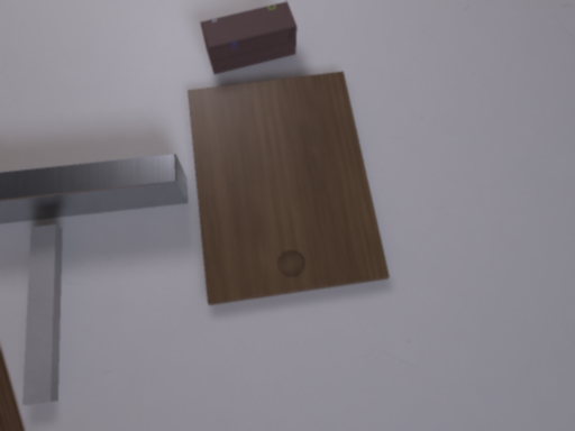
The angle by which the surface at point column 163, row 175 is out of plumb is 90°.
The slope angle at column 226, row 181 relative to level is 0°.
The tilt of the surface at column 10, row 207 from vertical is 0°.
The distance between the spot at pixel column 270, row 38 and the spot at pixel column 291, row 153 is 3.5 inches.
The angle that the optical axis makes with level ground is 71°.
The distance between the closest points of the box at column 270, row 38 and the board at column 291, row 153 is 0.6 inches.
